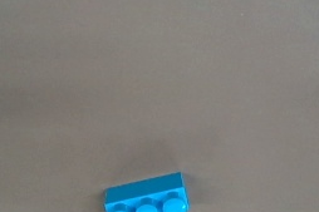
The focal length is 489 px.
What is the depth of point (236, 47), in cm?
56.3
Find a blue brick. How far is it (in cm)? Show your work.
Location: (146, 202)
Edge pixels: (106, 211), (187, 193)
Apparent span = √((187 - 106)² + (211 - 193)²) = 83 px
Physical span ≈ 9.6 cm
Distance = focal length · physical span / apparent span = 489 · 9.6 / 83 = 56.6 cm
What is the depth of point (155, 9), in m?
0.549
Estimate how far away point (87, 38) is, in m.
0.553
